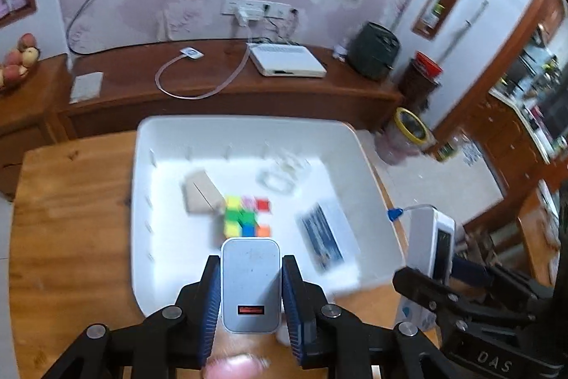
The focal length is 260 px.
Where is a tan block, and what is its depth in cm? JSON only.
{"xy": [199, 190], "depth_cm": 33.1}
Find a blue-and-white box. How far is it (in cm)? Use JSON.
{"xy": [321, 238], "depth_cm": 32.3}
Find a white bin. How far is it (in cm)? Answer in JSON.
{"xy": [166, 135], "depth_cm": 32.3}
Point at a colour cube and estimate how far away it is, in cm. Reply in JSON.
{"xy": [246, 216], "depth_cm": 29.3}
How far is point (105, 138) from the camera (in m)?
0.36
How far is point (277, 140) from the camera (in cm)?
37.5
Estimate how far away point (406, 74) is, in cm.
122.9
